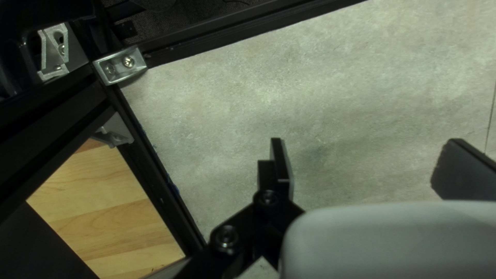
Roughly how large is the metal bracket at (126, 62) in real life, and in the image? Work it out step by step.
Real size ≈ 3.5 cm
Opposite edges: (99, 74), (142, 56)
Size in pixels = √((142 - 99)² + (74 - 56)²) = 47 px
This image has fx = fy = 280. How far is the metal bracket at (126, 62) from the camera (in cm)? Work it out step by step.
Distance from the camera = focal length · real size / size in pixels = 280 · 3.5 / 47 = 20.9 cm
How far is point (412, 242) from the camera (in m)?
0.069
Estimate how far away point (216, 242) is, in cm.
9.4
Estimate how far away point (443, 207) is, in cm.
8.0
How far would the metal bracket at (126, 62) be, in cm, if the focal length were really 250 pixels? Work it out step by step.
Distance from the camera = focal length · real size / size in pixels = 250 · 3.5 / 47 = 18.6 cm
